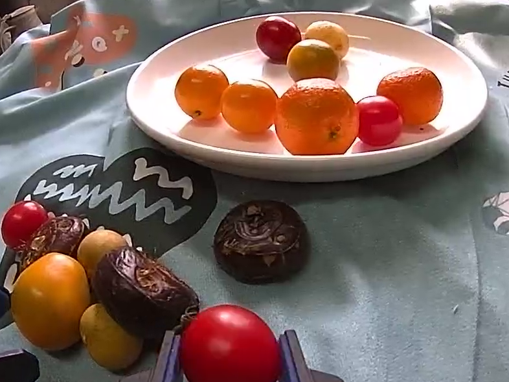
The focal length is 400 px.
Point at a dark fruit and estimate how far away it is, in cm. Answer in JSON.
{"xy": [261, 242], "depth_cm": 16.9}
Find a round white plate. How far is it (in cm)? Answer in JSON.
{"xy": [380, 45], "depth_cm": 30.4}
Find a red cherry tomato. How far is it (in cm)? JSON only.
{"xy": [229, 350], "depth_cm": 10.8}
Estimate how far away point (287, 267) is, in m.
0.17
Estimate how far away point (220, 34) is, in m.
0.33
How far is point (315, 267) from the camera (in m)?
0.17
